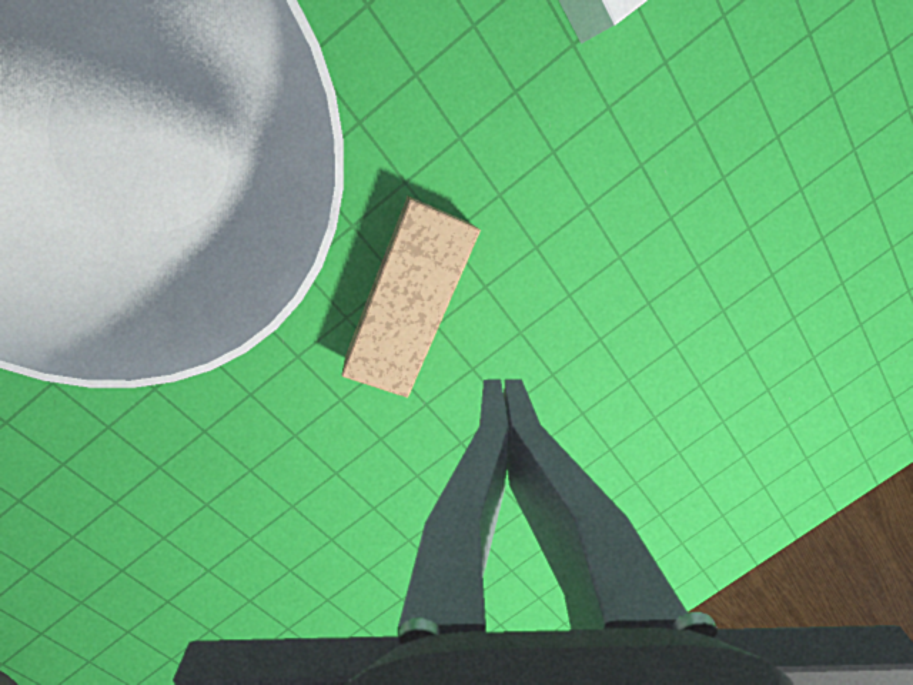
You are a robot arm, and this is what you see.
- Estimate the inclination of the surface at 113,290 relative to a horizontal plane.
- about 41°
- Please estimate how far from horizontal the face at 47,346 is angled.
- about 69°
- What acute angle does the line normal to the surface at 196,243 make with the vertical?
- about 9°
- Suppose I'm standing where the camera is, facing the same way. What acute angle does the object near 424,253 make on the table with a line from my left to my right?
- about 66°
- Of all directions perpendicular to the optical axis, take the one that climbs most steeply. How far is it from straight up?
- about 69°
